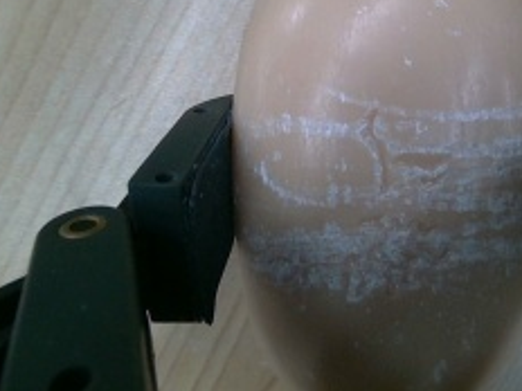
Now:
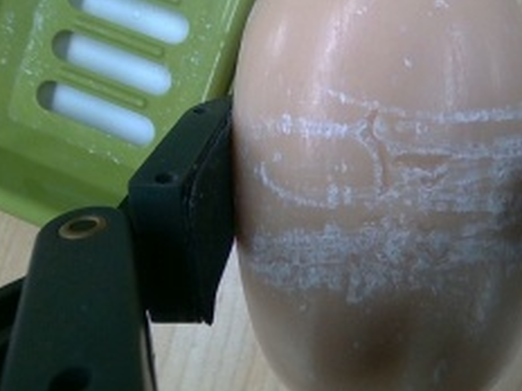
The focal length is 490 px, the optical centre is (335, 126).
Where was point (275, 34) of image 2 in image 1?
moved
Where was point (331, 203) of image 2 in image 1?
moved
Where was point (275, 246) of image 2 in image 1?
moved
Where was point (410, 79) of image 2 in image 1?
moved
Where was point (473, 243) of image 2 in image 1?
moved
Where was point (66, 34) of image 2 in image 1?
out of view
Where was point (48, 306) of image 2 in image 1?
on the gripper
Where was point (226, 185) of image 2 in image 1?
on the gripper
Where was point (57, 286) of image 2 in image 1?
on the gripper
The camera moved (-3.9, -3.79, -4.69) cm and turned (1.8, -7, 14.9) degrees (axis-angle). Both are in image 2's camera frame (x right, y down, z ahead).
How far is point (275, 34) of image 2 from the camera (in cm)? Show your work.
Match in image 1: it moved, so can't triangulate
Depth: about 7.3 cm
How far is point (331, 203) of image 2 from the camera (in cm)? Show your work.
Match in image 1: it moved, so can't triangulate
Depth: about 6.9 cm
